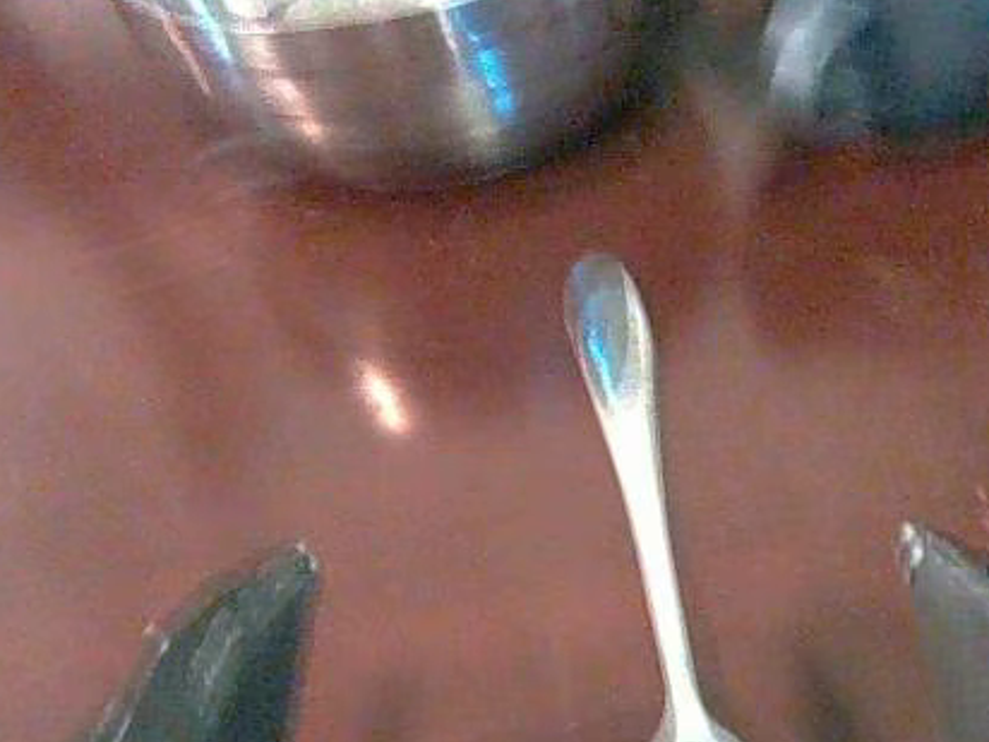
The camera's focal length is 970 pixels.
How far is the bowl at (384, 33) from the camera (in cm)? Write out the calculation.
Actual size ≈ 13.1 cm
Endpoints: (135, 33), (670, 33)
Apparent size = 670 − 135 = 535 px
Depth = focal length × actual size ÷ apparent size = 970 × 13.1 ÷ 535 = 23.8 cm
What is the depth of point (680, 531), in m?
0.19
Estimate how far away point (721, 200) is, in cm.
24.0
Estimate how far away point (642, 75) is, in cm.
25.2
